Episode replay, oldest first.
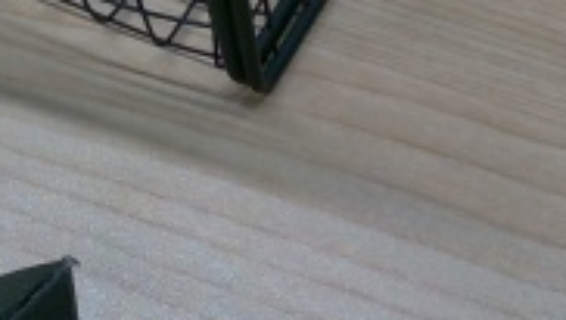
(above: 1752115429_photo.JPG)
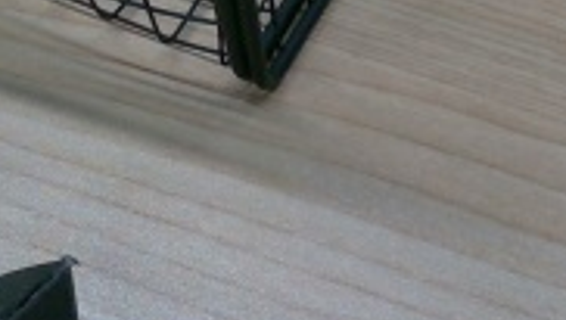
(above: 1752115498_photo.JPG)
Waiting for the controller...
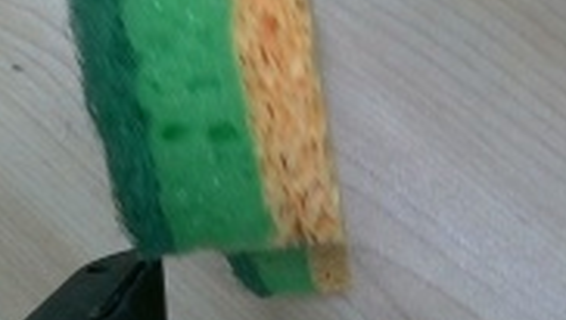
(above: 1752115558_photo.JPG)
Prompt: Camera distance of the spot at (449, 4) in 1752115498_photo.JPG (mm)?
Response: 133mm, roughly.

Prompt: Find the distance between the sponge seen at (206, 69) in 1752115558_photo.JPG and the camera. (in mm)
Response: About 77mm.

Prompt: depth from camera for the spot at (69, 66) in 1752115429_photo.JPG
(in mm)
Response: 133mm, roughly.

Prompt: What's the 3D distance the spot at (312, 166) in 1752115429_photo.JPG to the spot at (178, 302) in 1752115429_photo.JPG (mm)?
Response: 32mm or so.

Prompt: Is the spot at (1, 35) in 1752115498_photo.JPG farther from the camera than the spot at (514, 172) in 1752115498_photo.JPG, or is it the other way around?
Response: The spot at (1, 35) in 1752115498_photo.JPG is farther.

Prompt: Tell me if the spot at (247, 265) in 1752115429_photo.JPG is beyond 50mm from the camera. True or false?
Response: True.

